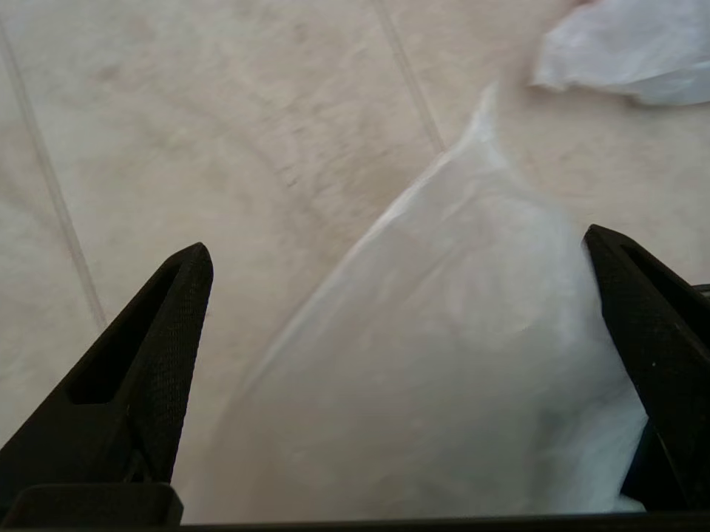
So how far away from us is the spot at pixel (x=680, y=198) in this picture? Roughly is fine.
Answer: 16 inches.
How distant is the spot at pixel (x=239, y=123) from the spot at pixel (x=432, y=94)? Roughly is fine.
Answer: 6 inches.
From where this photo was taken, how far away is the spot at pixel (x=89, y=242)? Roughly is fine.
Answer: 14 inches.
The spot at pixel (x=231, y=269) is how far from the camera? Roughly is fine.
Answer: 14 inches.
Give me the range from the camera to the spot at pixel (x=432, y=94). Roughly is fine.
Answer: 15 inches.
